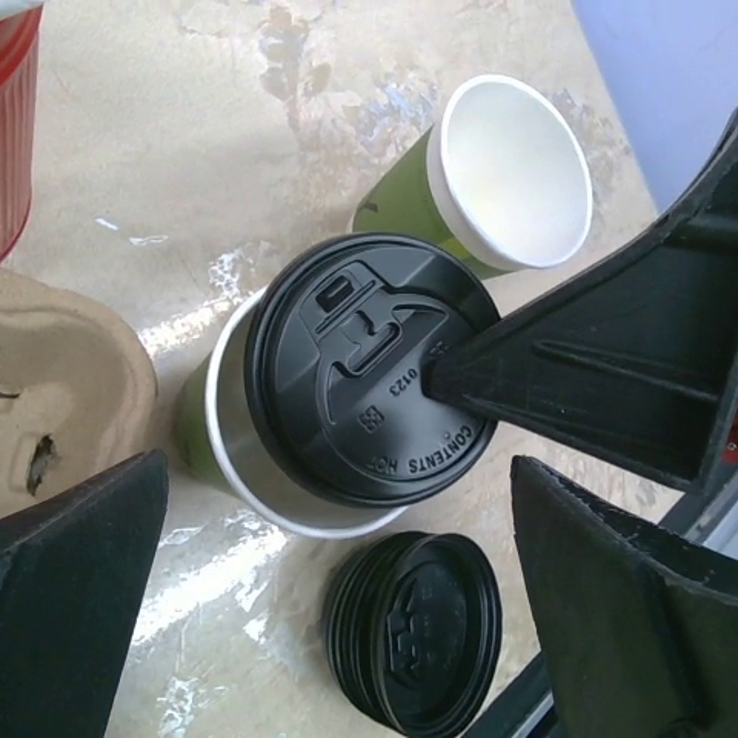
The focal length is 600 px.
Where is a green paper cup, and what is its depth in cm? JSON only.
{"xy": [494, 185], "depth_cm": 25.4}
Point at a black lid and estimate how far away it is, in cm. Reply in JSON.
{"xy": [351, 323], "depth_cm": 17.7}
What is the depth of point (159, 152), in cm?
29.3
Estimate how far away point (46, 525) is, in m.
0.10
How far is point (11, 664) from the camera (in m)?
0.08
